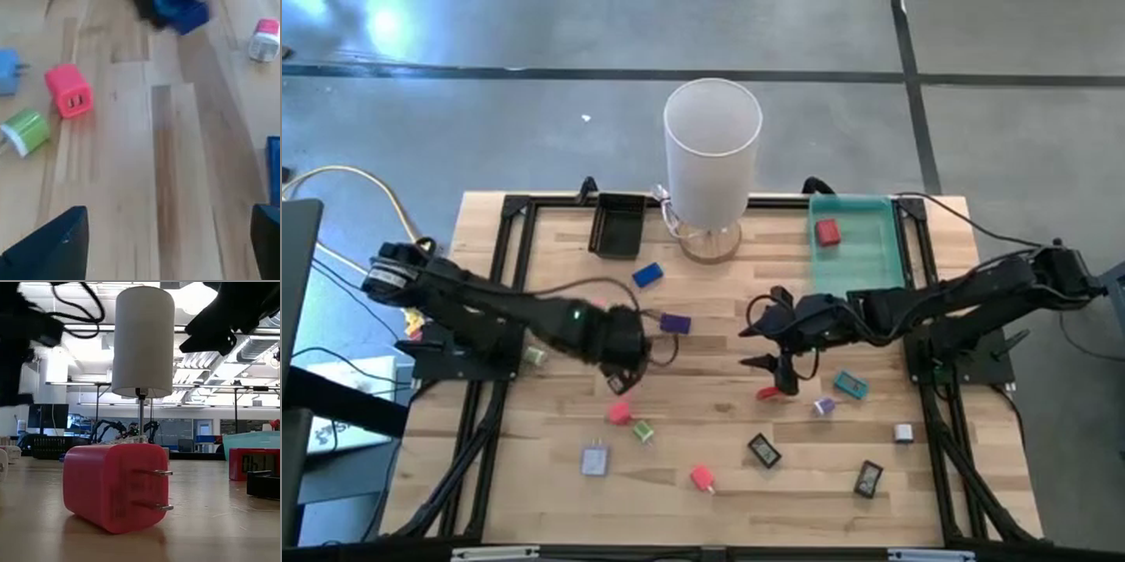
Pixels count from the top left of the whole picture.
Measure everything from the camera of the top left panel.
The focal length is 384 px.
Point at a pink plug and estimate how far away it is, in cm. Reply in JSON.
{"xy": [67, 91], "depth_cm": 35.6}
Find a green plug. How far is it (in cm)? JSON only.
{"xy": [25, 130], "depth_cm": 33.7}
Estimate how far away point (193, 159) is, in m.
0.337
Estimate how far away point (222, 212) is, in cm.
30.3
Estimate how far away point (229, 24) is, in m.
0.453
